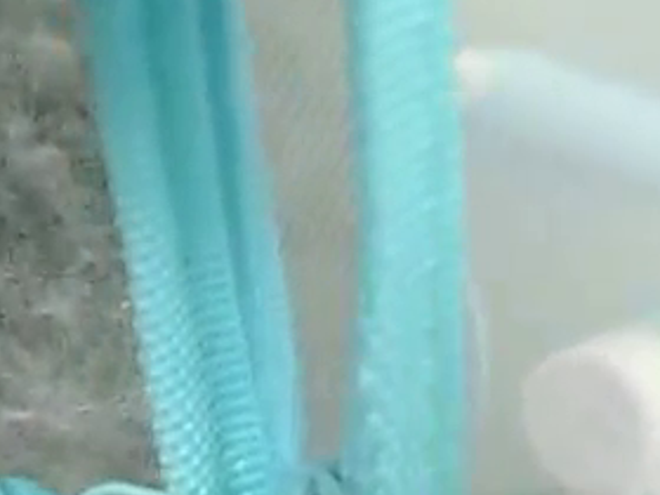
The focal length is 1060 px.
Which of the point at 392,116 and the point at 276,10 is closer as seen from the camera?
the point at 392,116

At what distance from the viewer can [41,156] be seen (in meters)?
0.18

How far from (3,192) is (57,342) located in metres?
0.03

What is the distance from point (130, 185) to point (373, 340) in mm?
33

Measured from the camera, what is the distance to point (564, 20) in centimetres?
20.0

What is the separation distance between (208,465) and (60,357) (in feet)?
0.23

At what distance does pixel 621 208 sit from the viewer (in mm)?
200

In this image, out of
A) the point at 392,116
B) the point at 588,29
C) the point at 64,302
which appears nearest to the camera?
the point at 392,116

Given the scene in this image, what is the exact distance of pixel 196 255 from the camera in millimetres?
115

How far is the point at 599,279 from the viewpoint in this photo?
0.20 m

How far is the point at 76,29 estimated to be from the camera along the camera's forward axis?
0.599ft

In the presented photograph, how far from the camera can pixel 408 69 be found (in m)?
0.10

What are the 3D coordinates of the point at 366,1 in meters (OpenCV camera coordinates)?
(0.003, -0.022, 0.100)

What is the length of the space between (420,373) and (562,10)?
11.8 centimetres

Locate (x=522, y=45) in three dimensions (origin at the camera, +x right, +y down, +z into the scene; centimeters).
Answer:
(3.5, -3.6, 19.6)

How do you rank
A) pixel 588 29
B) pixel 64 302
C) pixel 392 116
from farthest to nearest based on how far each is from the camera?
pixel 588 29, pixel 64 302, pixel 392 116

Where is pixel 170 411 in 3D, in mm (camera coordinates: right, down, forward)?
(-17, 17, 112)

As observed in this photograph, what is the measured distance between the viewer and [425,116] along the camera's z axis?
102 millimetres

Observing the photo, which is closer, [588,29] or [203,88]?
[203,88]

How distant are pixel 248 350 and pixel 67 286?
0.07 meters

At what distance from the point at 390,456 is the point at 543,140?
10.6cm

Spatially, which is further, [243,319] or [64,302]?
[64,302]

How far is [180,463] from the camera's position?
11.2 centimetres
